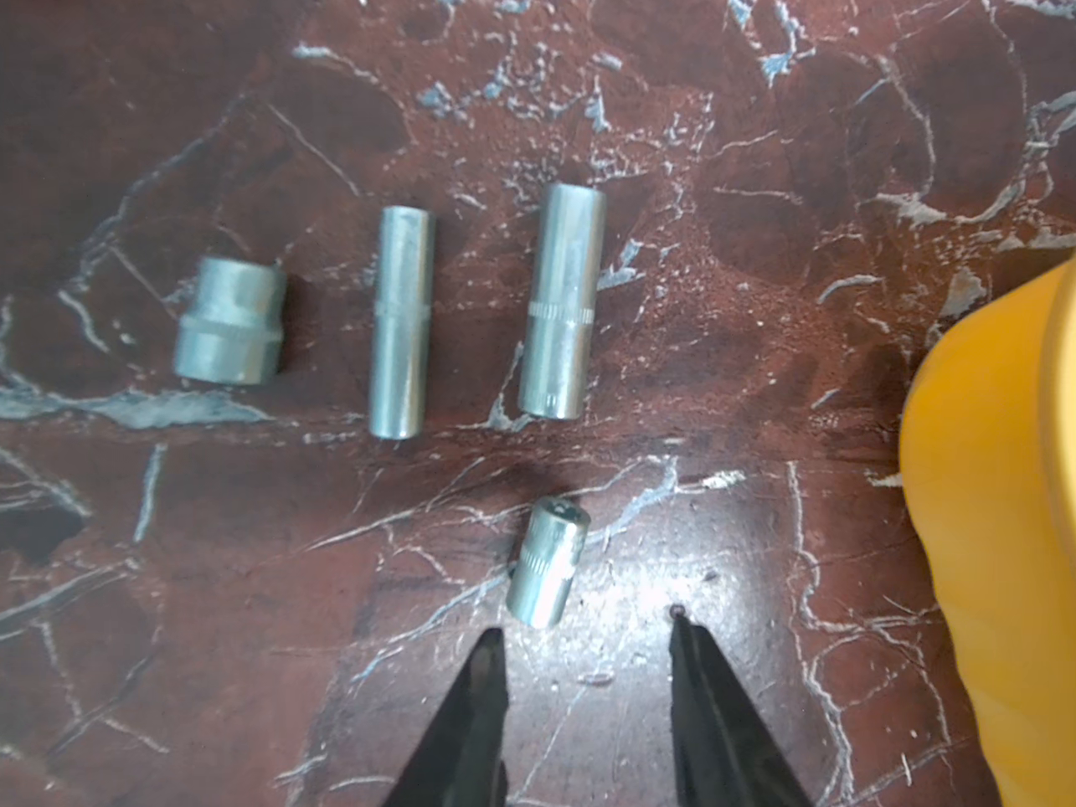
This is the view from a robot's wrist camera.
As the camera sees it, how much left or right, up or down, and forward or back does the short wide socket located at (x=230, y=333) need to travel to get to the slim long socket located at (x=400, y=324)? Right by 30mm, up by 2mm and forward by 10mm.
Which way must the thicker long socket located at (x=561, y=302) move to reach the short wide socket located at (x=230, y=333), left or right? Left.
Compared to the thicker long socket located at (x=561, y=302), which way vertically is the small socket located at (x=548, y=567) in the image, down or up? Down.
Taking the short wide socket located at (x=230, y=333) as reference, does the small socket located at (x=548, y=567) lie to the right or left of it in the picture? Right.
